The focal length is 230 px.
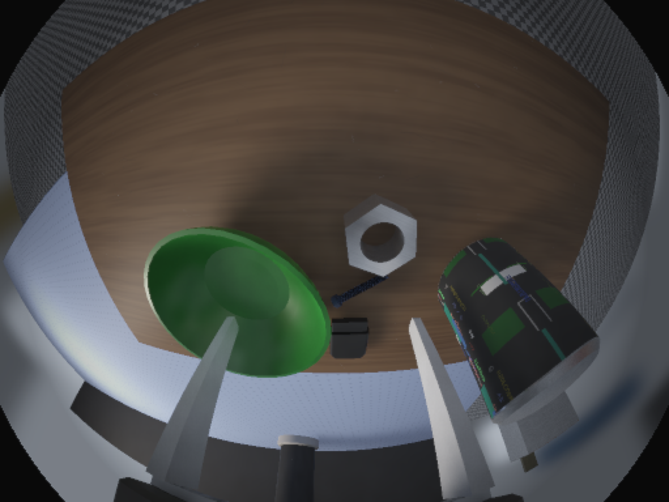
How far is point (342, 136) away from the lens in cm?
11.3

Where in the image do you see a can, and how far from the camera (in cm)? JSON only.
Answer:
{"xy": [514, 328], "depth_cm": 8.1}

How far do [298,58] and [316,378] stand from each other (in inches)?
10.96

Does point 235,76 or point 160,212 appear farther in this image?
point 160,212

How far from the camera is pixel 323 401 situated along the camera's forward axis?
260 mm

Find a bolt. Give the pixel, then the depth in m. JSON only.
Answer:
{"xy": [356, 290], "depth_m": 0.155}

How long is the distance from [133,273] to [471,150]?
0.291m

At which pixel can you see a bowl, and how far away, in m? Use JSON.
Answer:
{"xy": [239, 290], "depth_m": 0.159}

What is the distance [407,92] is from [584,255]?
98.33 inches

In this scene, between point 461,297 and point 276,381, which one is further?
point 276,381

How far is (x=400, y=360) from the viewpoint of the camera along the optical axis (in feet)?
0.687

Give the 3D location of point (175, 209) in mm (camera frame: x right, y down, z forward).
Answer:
(-110, -29, 131)

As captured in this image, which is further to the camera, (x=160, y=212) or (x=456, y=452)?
(x=160, y=212)

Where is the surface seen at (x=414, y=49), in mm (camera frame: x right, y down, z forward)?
(44, -111, 85)

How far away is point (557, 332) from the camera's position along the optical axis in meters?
0.062

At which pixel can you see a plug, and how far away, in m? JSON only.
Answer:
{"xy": [349, 337], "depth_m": 0.173}

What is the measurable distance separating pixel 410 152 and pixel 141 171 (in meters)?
0.180

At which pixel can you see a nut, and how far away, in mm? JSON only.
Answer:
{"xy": [386, 251], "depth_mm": 136}

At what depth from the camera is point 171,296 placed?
0.444 feet

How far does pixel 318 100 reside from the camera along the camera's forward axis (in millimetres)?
103

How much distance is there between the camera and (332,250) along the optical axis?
5.78 inches

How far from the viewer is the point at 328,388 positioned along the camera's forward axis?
239mm
